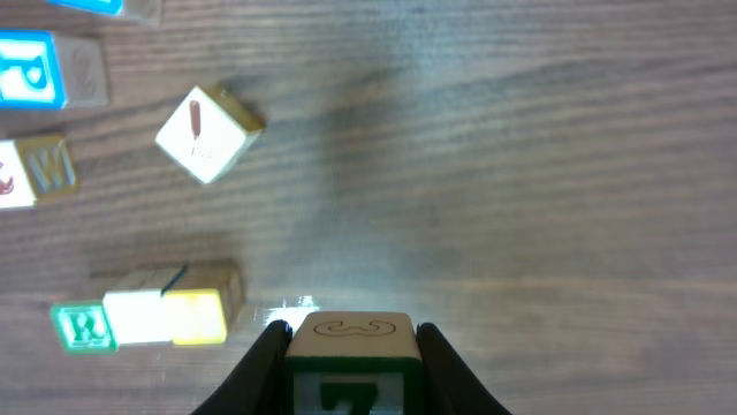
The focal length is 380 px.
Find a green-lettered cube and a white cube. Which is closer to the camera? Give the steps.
Green-lettered cube: pixel (77, 317), depth ≈ 19.5 cm
White cube: pixel (211, 130), depth ≈ 16.4 cm
Depths: 16.4 < 19.5
Closer: white cube
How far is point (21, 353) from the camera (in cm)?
23.9
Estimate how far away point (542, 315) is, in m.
0.225
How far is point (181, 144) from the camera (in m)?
0.166
